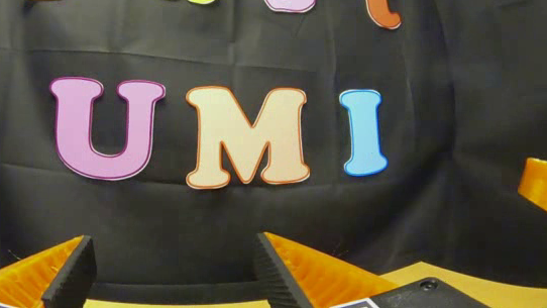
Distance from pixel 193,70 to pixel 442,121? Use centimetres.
roughly 86.3 centimetres
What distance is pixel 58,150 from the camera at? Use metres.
roughly 0.665 metres
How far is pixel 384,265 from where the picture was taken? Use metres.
roughly 0.942 metres
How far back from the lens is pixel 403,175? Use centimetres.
roughly 96.0 centimetres
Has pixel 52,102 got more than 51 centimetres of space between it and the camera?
yep
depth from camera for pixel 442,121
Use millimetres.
roughly 1023 millimetres
